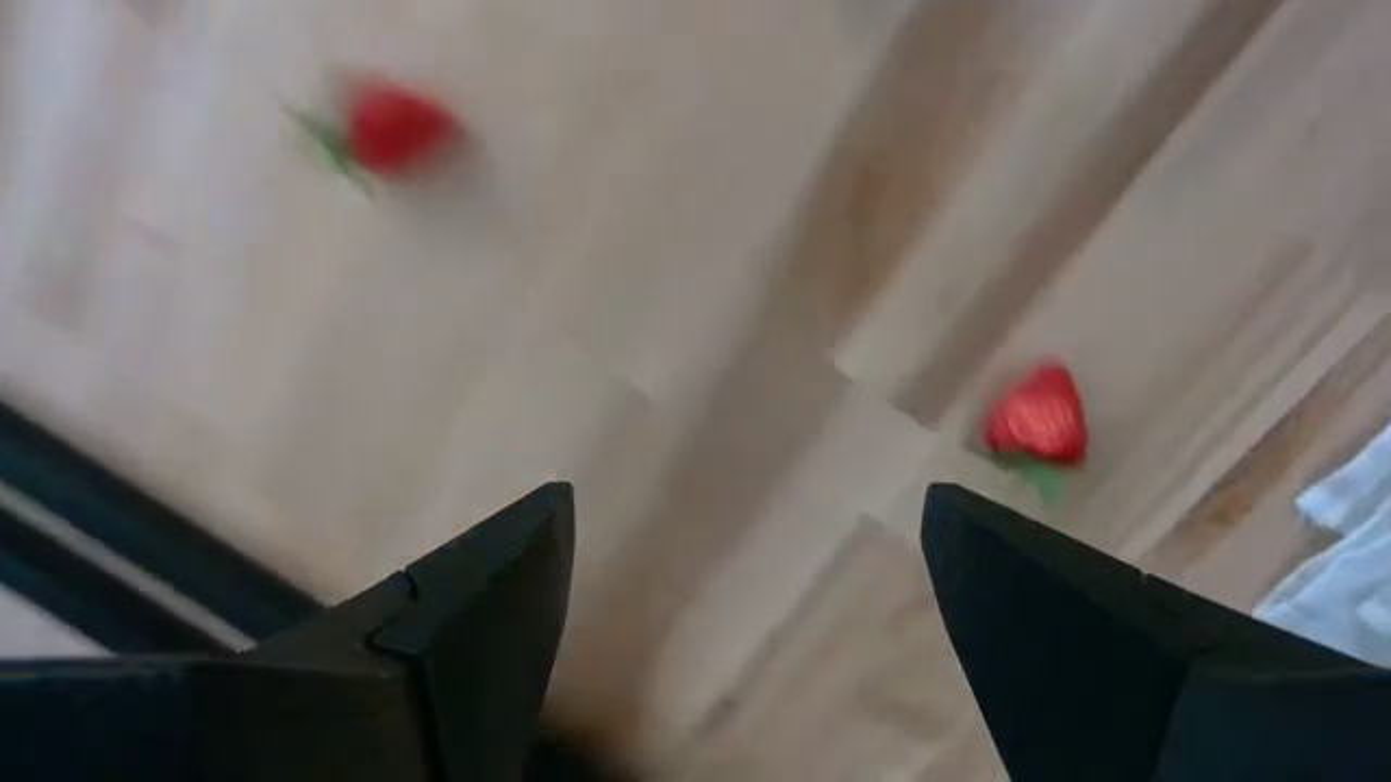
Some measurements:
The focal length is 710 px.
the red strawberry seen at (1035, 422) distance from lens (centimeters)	22.1
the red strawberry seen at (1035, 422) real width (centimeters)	2.8
